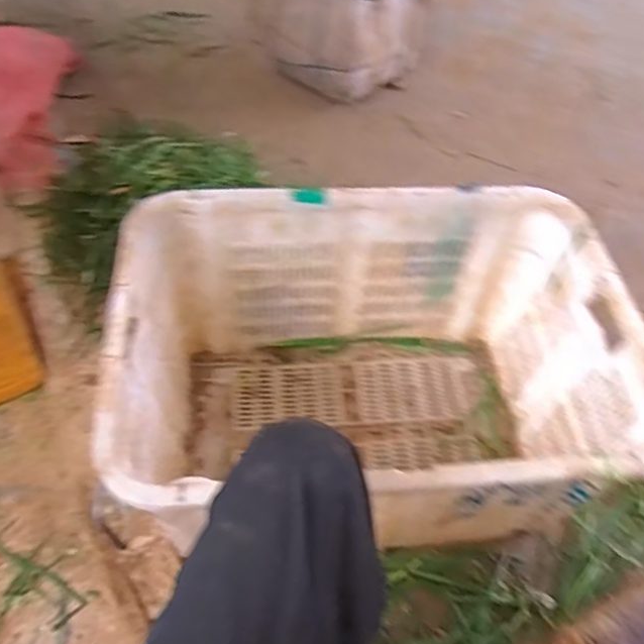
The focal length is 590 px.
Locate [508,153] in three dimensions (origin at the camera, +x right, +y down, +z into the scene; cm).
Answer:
(47.4, -42.8, 150.8)

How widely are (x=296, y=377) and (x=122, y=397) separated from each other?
419 millimetres

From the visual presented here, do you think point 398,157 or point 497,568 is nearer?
point 497,568

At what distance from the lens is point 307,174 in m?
1.40

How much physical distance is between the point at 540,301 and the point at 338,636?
26.09 inches

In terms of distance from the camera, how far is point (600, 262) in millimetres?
850

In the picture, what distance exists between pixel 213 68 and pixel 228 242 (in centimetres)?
101.7

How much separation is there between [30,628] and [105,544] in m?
0.14

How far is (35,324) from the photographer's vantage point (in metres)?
1.12

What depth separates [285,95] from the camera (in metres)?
1.63

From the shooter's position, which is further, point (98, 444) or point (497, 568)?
point (497, 568)

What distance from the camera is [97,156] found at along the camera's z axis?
1.35 meters

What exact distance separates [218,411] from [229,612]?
614 mm

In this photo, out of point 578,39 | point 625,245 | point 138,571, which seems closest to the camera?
point 138,571

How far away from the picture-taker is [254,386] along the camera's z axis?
106.7 cm

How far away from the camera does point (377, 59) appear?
4.953ft

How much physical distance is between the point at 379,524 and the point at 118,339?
0.39m

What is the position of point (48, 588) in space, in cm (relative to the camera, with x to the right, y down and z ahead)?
(-39.2, 38.3, 86.0)

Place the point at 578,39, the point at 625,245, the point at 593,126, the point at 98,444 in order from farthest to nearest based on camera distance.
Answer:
the point at 578,39
the point at 593,126
the point at 625,245
the point at 98,444

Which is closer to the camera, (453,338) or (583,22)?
(453,338)

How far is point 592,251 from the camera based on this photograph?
856mm

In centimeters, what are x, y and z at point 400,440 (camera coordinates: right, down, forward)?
(13.4, 20.3, 101.6)

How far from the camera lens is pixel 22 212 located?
125.7cm
